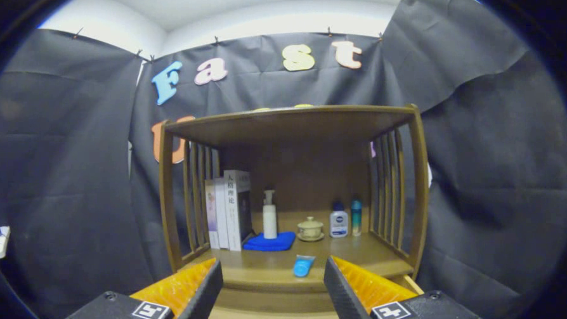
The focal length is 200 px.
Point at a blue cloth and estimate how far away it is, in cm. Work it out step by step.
Pixel: (256, 243)
Opposite edges: (244, 243), (293, 240)
Size in the image = sqrt((293 - 244)^2 + (243 - 240)^2) = 49 px
Actual size ≈ 15.0 cm
Depth = focal length * actual size / size in the image = 200 * 15.0 / 49 = 61.2 cm
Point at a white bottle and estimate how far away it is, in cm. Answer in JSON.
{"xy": [338, 219], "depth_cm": 64.8}
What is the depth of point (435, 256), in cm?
72.6
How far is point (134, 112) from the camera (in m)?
1.05
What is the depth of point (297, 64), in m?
1.11
